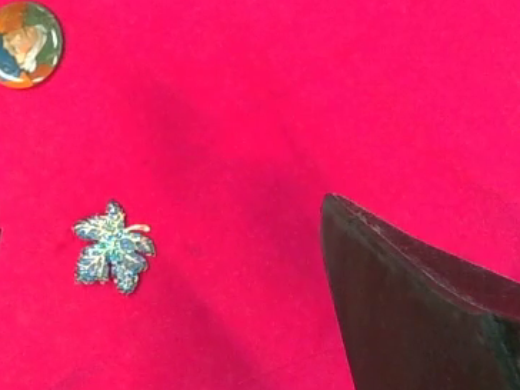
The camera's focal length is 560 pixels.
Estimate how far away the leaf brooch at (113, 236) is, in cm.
26.4
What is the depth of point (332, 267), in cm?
14.0
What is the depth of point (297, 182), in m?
0.24
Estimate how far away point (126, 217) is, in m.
0.27
